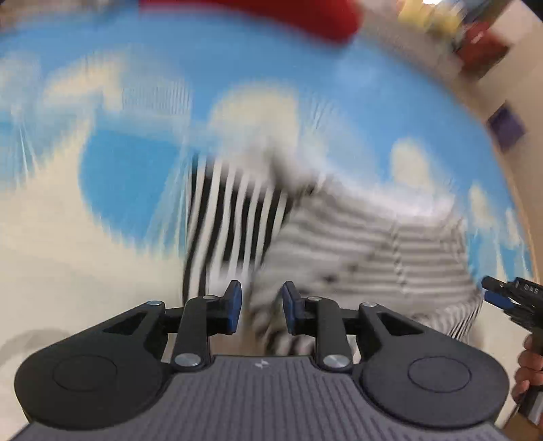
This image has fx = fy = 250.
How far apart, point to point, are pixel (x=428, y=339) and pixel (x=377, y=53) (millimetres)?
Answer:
856 mm
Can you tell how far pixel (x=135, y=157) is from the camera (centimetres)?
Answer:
24.3 cm
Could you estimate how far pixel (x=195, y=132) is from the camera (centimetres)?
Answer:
28.1 cm
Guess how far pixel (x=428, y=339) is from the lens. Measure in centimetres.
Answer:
6.2 cm
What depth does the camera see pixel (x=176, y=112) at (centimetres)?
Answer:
28.3 cm
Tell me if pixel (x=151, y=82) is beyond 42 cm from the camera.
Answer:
No
